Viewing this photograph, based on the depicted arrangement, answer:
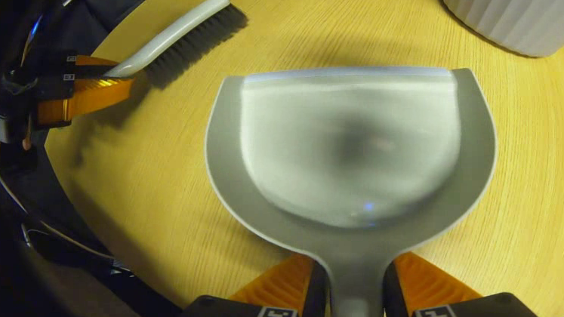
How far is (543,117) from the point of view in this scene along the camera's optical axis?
5.40 inches

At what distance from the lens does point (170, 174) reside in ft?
0.79

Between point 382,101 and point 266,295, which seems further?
point 382,101

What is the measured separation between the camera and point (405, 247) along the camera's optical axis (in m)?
0.11

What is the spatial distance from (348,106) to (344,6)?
0.19 m

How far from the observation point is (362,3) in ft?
0.78

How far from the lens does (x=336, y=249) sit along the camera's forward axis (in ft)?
0.41

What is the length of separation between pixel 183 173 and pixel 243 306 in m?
0.18

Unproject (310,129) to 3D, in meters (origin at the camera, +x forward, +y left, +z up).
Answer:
(0.182, -0.022, 0.025)

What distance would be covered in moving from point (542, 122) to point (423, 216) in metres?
0.20

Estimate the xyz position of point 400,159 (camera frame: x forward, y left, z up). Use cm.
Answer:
(15.7, -8.3, -0.2)

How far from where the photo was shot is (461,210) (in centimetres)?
10.8

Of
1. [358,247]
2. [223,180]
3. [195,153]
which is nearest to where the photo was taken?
[358,247]

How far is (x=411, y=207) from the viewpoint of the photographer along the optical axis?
144 mm

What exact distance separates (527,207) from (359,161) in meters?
0.17

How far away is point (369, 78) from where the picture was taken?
16.5cm

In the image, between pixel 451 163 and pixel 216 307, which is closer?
pixel 216 307

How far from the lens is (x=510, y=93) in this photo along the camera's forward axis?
0.516ft

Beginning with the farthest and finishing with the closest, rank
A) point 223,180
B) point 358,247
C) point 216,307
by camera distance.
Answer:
point 223,180, point 358,247, point 216,307

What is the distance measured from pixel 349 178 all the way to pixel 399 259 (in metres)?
0.07

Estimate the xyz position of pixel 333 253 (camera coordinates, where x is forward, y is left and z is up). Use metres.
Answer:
(0.120, -0.025, -0.059)

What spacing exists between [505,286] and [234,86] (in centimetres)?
31.8

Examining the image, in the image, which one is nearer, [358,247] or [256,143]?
[358,247]
